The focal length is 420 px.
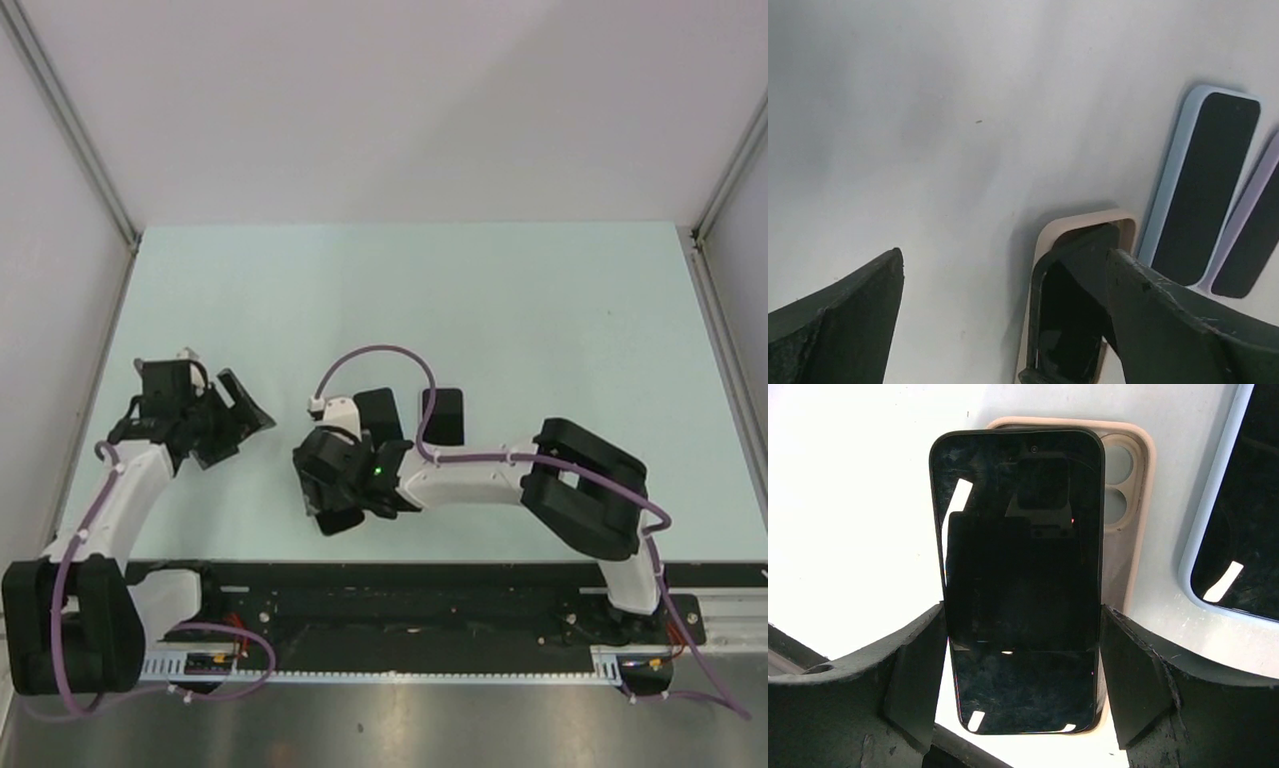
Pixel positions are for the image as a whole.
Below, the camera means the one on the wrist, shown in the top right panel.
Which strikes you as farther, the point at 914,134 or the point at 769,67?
the point at 914,134

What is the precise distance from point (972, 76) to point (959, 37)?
17 mm

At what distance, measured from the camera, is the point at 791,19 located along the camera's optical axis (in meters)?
0.149

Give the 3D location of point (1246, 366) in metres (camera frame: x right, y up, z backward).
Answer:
(0.033, -0.026, -0.061)

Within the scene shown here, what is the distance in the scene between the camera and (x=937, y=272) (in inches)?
8.53

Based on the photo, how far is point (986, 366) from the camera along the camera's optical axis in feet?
0.848

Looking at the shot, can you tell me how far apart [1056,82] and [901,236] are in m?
0.111

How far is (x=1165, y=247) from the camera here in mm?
300

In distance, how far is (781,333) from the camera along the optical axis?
0.074 meters

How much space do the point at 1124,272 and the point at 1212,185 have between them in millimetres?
209

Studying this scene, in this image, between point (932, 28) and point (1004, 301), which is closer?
point (932, 28)

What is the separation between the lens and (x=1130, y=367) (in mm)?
118

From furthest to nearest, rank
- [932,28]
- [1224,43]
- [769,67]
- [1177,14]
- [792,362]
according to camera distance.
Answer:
[1224,43] → [1177,14] → [932,28] → [769,67] → [792,362]

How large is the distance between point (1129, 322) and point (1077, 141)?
0.136 metres

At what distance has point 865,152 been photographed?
17.7 cm

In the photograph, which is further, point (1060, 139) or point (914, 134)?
point (1060, 139)

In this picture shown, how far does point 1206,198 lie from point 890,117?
231 millimetres

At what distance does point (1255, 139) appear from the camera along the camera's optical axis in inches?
13.07

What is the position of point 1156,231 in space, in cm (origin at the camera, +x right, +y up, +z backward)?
(9.2, -2.8, -29.2)

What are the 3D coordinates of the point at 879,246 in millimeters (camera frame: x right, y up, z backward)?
(-69, -26, -195)

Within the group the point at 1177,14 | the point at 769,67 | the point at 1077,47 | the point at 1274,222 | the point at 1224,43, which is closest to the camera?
the point at 769,67

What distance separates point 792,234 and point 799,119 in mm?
49

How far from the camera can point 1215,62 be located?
0.279 metres
